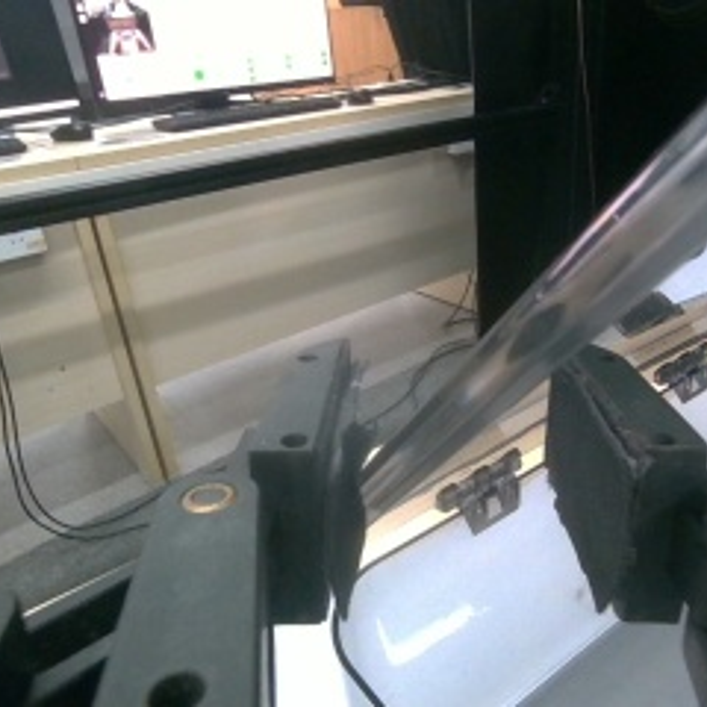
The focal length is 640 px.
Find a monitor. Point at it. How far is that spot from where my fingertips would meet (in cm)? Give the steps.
Where the fingertips would meet: pixel (444, 396), depth ~ 11.4 cm
Monitor: pixel (175, 51), depth ~ 146.2 cm
Ahead = object depth - fingertip depth = 146.2 - 11.4 = 134.8 cm
Right of the fingertips ~ -50.4 cm
Down from the fingertips ~ -70.4 cm
Distance = sqrt(ahead**2 + right**2 + down**2) = sqrt(134.8**2 + (-50.4)**2 + (-70.4)**2) = 160.2 cm
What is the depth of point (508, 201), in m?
1.354
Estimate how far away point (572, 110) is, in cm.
127.5
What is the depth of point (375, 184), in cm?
154.7
